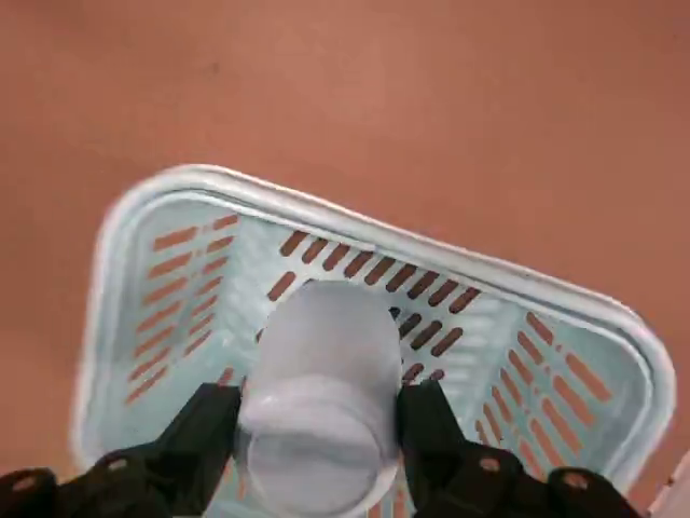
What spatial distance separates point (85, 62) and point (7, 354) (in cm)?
28.4

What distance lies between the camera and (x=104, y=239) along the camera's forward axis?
0.191 meters

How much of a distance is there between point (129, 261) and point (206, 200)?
54mm

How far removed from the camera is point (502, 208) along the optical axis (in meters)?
0.319

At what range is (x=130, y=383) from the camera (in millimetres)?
242

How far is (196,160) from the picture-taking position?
33.1 centimetres

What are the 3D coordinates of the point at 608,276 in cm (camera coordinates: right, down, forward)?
(20.4, 1.0, 32.5)

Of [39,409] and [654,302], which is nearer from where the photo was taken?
[654,302]

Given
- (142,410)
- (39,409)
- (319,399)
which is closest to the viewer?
(319,399)

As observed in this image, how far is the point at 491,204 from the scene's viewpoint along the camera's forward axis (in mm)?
319

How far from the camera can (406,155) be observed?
1.035ft

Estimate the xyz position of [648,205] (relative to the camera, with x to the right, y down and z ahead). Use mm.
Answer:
(224, -43, 308)

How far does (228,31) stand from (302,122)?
8.4 centimetres

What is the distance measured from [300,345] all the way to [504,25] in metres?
0.274

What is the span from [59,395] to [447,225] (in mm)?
401

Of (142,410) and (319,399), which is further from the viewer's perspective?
(142,410)

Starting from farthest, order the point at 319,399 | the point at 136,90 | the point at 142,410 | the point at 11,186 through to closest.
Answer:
the point at 11,186
the point at 136,90
the point at 142,410
the point at 319,399

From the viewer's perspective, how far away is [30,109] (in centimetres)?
33.2

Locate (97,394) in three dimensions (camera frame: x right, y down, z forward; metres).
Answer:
(-0.133, 0.069, 0.219)

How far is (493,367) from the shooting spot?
0.347 meters

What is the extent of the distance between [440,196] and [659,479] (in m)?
0.322

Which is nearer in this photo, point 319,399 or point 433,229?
point 319,399

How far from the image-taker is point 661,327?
33.2cm
